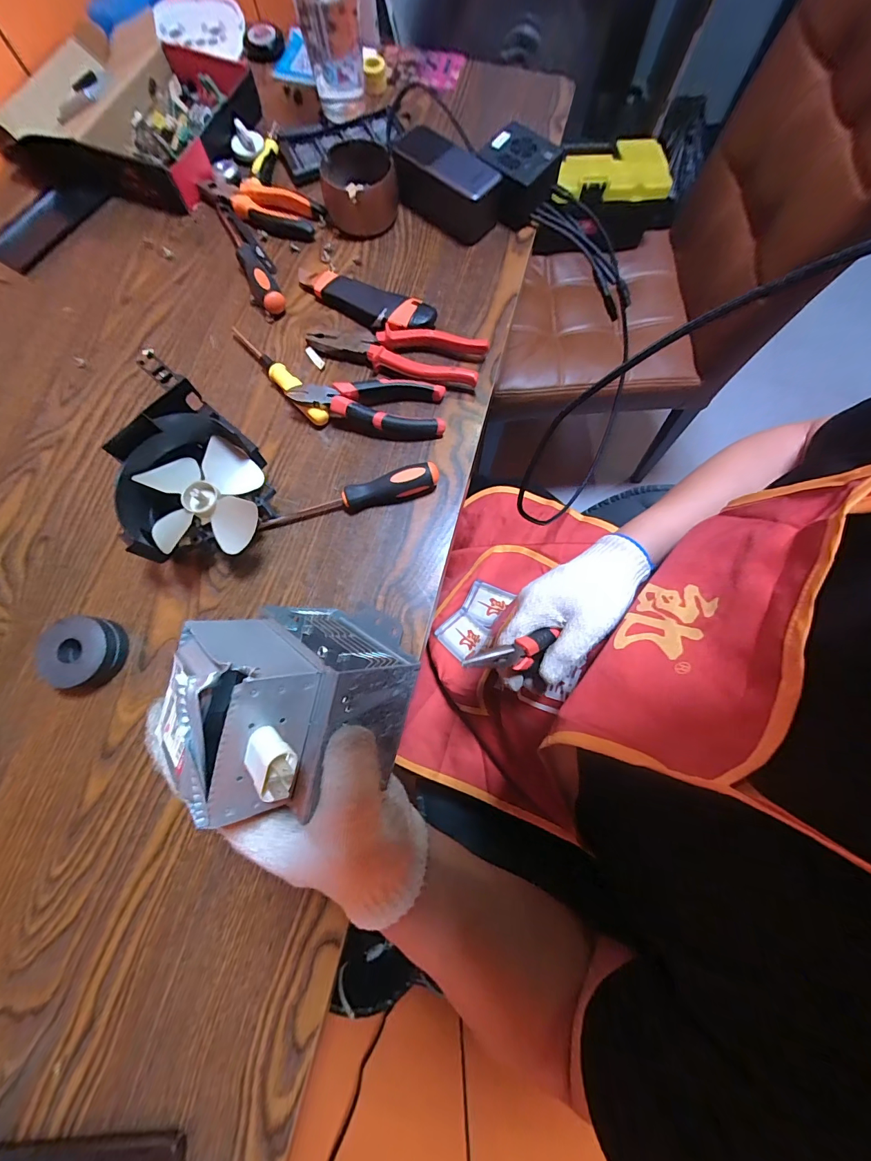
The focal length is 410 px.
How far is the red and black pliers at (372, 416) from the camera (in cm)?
42.7
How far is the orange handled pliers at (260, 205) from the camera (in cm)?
51.2
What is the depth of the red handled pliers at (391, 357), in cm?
44.5
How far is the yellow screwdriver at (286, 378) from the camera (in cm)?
44.3
